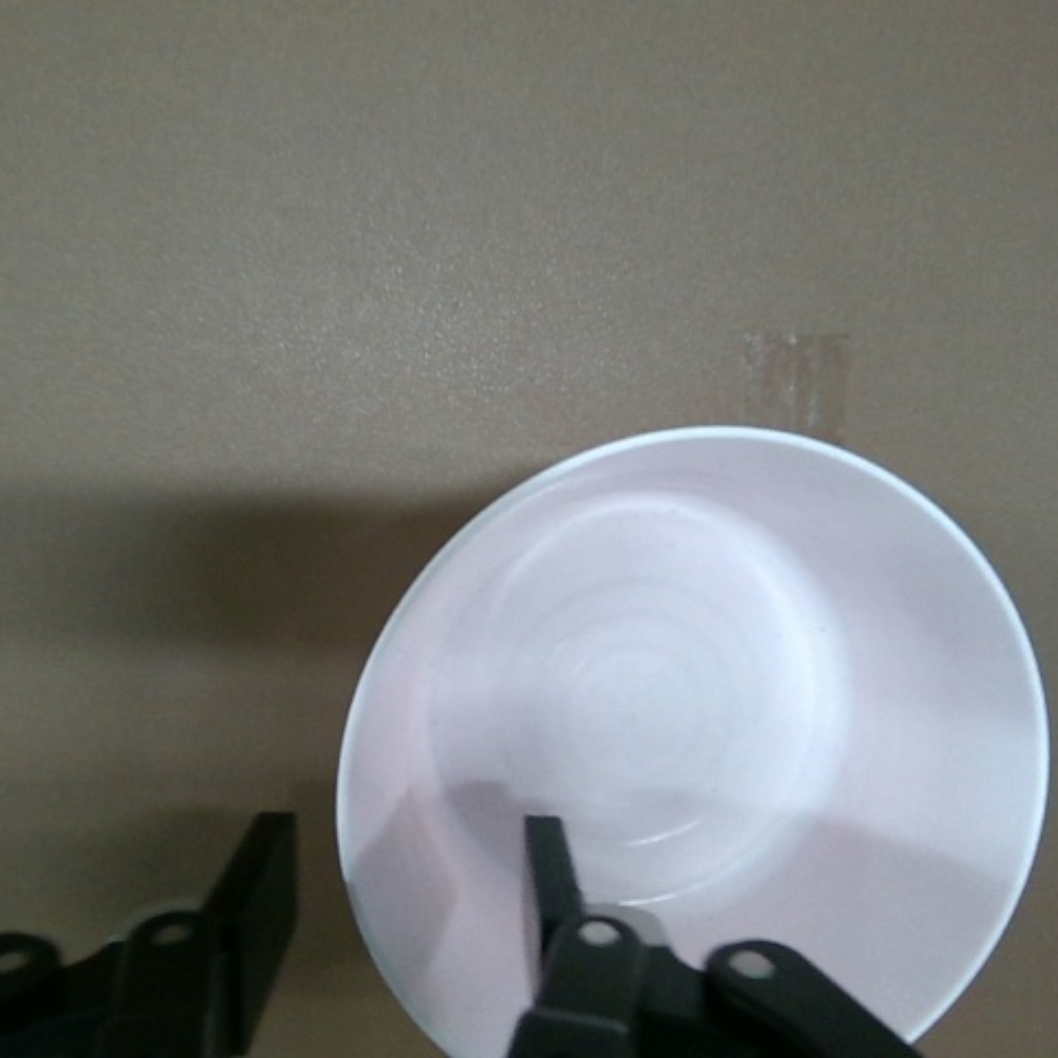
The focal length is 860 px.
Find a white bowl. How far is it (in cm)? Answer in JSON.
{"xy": [710, 644], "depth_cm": 17.8}
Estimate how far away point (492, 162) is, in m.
0.164
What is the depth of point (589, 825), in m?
0.181
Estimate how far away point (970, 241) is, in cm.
17.3
